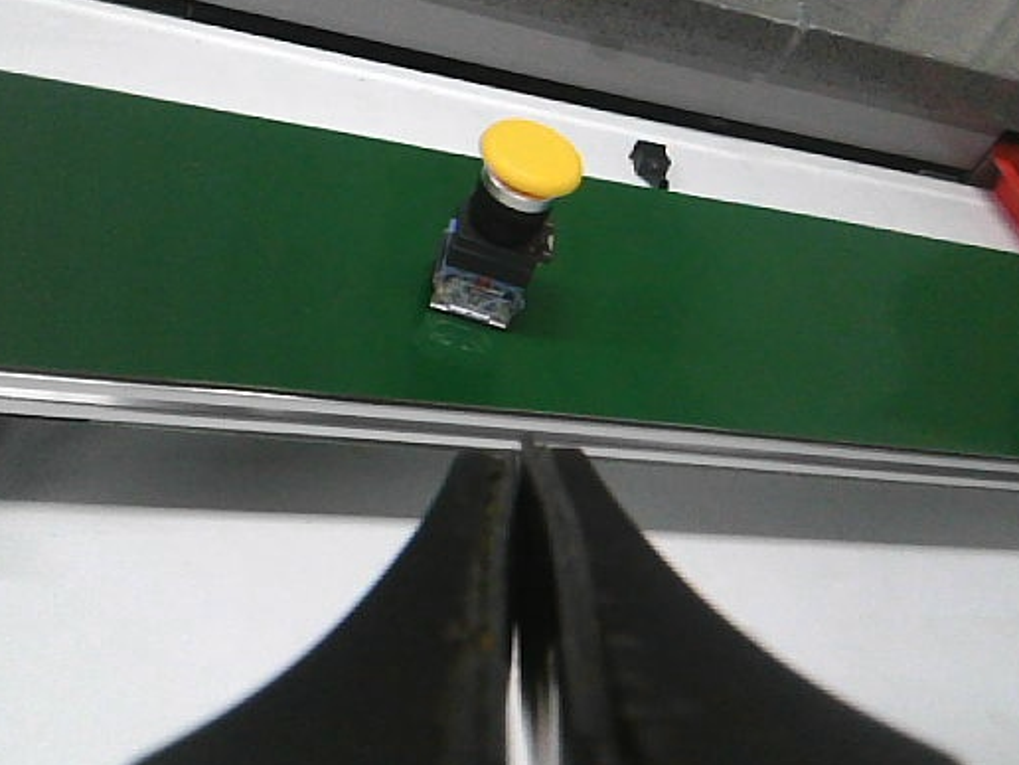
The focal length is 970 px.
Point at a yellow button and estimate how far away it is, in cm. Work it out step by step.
Location: (532, 157)
Endpoints: (483, 139), (580, 178)
Size in the image = √((580 - 483)² + (178 - 139)²) = 105 px
Real size ≈ 3.6 cm
Depth = focal length × real size / size in the image = 970 × 3.6 / 105 = 33.3 cm
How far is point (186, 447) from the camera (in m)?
0.377
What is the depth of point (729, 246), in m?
0.469
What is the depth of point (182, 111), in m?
0.409
